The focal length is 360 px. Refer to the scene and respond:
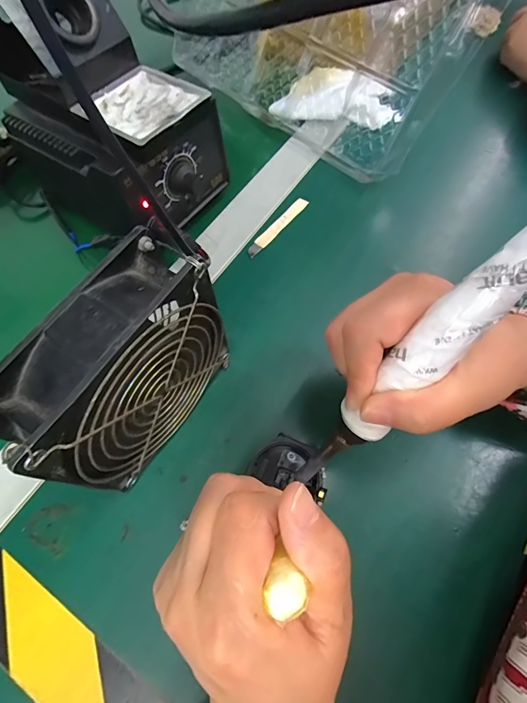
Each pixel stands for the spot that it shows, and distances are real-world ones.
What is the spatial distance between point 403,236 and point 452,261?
1.99 inches

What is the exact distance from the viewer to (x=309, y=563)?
4.65 inches

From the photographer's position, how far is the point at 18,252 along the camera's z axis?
0.805 m

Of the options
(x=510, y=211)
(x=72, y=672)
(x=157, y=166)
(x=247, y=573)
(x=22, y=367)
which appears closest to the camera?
(x=247, y=573)

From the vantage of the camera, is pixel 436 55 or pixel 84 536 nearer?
pixel 84 536

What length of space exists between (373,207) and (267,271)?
0.125 m

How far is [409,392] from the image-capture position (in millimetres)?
162

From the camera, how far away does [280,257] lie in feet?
1.065

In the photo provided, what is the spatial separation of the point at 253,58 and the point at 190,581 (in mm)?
474

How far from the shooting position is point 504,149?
0.376 metres

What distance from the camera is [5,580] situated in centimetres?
22.3

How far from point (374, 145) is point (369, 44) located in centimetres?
8.1

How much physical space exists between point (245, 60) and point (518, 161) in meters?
0.308

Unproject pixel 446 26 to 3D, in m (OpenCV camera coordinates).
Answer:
(0.146, -0.258, 0.288)

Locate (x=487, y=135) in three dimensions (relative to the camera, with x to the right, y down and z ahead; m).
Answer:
(0.234, -0.226, 0.379)

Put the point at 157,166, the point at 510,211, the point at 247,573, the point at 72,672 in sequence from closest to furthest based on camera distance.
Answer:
the point at 247,573 → the point at 72,672 → the point at 157,166 → the point at 510,211

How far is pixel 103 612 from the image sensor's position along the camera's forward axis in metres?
0.217

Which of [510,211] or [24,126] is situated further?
[510,211]

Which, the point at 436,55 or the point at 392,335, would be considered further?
the point at 436,55

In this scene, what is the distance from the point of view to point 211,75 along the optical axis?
41.8 centimetres

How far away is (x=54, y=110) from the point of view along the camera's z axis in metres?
0.280

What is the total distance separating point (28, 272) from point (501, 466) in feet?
3.076

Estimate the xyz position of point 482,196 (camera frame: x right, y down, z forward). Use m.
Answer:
(0.215, -0.152, 0.356)
